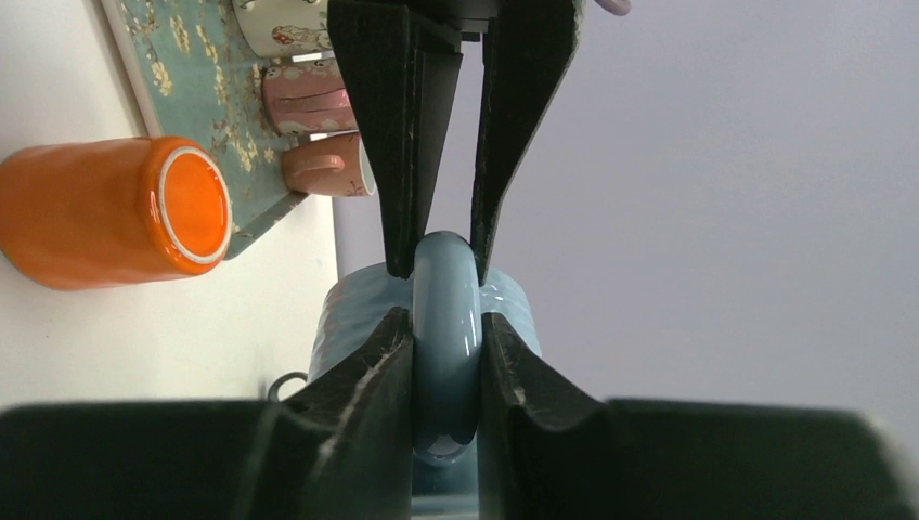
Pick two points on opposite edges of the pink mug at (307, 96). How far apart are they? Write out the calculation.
Physical size ≈ 7.9 cm
Edges: (303, 61), (312, 132)
Size in pixels = sqrt((312 - 303)^2 + (132 - 61)^2) = 72 px
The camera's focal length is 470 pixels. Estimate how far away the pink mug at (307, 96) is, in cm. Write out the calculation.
Distance = focal length * physical size / size in pixels = 470 * 7.9 / 72 = 51.6 cm
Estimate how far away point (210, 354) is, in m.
0.408
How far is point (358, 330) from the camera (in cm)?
15.5
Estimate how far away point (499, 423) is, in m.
0.080
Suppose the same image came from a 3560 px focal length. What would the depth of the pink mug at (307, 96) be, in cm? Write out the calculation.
Distance = focal length * physical size / size in pixels = 3560 * 7.9 / 72 = 390.6 cm
